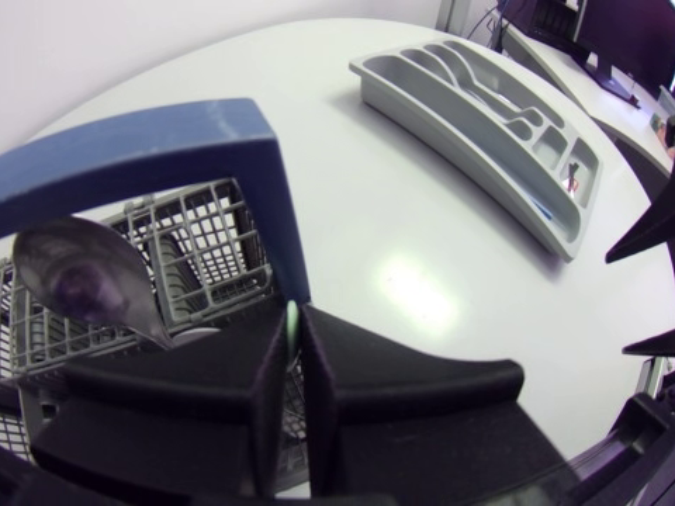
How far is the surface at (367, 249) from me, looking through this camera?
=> About 11.4 inches.
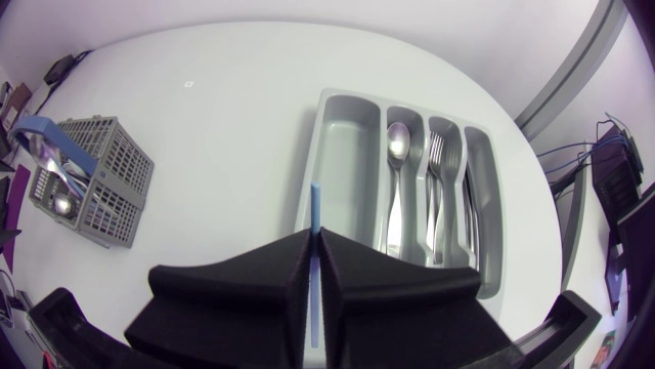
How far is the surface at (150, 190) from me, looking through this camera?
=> About 11.4 inches.
